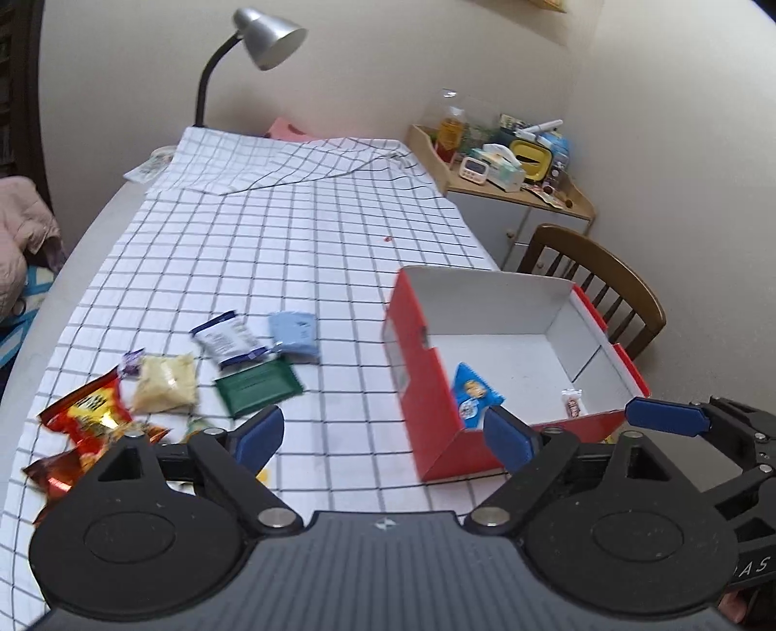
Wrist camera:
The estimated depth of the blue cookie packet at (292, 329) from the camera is 43cm.
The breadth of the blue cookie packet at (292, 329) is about 5cm.
